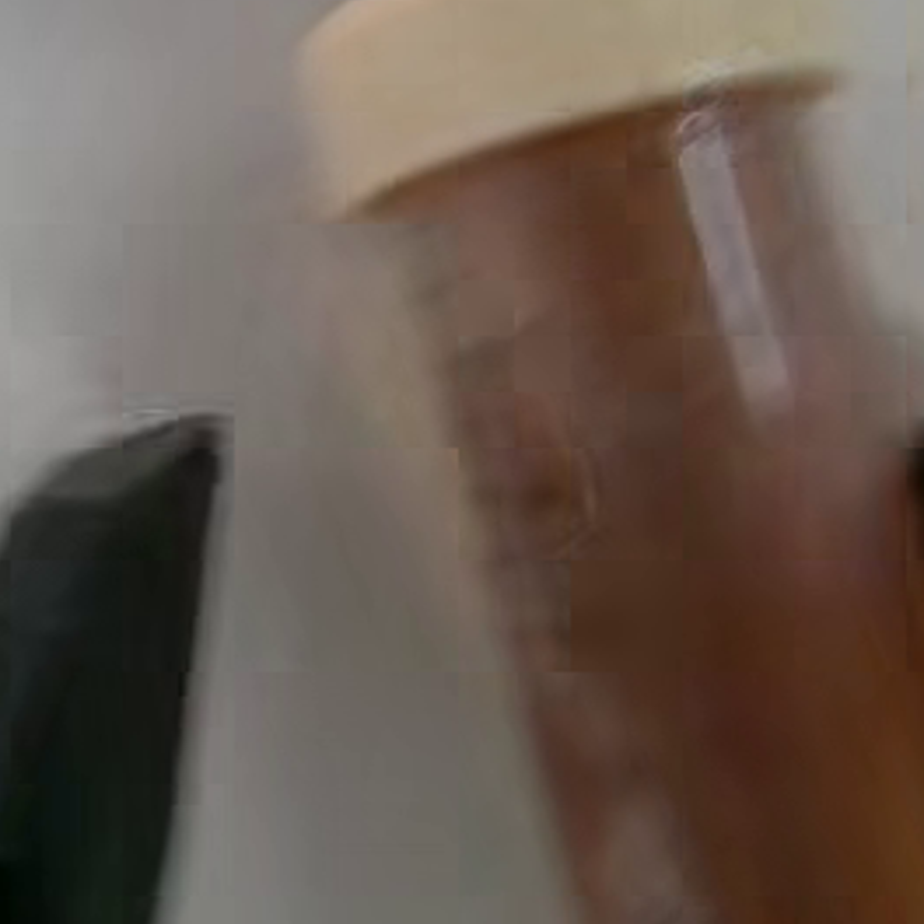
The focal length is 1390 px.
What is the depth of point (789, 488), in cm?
8.6
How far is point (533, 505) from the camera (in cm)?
8.9
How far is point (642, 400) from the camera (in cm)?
8.6
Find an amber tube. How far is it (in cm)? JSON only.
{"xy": [673, 407], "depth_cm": 8.6}
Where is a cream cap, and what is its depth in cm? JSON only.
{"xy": [554, 22], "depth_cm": 8.4}
